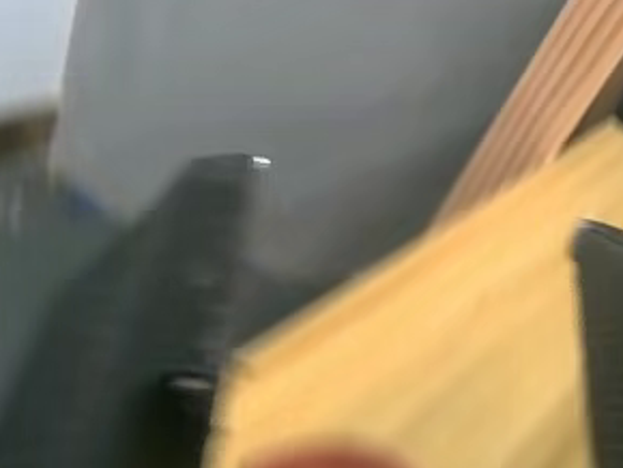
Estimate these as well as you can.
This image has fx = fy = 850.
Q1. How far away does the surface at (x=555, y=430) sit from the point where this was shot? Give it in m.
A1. 0.352 m

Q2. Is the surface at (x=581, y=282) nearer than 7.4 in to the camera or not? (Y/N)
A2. Y

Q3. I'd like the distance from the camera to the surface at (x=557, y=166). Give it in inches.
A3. 21.2 in

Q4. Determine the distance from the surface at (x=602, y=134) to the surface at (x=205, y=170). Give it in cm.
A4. 53.2 cm

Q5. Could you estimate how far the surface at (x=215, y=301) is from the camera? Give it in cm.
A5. 7.3 cm

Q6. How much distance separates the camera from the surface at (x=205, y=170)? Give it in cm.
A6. 9.3 cm

